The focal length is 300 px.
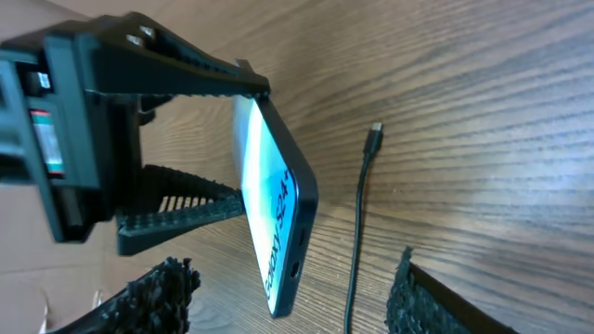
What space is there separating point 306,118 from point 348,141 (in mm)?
60

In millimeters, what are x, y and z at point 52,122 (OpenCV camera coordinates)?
(-96, -17, 119)

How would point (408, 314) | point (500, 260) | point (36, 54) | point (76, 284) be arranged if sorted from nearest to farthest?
point (408, 314) < point (36, 54) < point (500, 260) < point (76, 284)

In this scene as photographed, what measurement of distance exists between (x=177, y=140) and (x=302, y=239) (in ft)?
1.577

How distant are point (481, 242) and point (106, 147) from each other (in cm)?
21.9

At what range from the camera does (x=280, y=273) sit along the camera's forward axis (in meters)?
0.110

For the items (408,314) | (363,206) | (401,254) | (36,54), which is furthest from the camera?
(363,206)

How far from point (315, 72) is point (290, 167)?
22.9 cm

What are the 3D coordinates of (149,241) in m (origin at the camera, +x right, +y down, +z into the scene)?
(-0.080, 0.042, 0.167)

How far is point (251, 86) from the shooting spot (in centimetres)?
14.7

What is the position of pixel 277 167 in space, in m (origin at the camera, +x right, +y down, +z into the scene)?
(-0.006, 0.001, 0.112)

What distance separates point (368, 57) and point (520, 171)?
0.147 m

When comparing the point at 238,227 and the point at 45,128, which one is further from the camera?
the point at 238,227

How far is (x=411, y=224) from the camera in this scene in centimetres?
22.1

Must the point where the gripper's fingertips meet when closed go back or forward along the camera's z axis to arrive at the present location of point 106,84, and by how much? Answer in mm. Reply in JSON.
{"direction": "forward", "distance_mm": 21}

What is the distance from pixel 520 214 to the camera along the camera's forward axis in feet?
0.578

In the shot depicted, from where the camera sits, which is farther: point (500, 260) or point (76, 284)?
point (76, 284)

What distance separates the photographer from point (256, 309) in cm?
33.6

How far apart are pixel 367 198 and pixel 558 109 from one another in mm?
134

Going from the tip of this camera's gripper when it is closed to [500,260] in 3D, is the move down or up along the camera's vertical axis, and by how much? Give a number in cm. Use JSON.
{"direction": "down", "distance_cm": 2.2}

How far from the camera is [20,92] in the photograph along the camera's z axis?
112mm

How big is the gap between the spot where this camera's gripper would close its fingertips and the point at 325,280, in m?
0.192

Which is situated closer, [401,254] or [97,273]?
[401,254]

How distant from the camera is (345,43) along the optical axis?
0.928 ft

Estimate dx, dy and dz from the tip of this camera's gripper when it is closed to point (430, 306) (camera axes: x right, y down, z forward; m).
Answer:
(0.032, -0.001, -0.024)

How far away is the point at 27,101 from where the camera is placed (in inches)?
4.49

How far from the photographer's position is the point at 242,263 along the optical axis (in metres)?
0.361
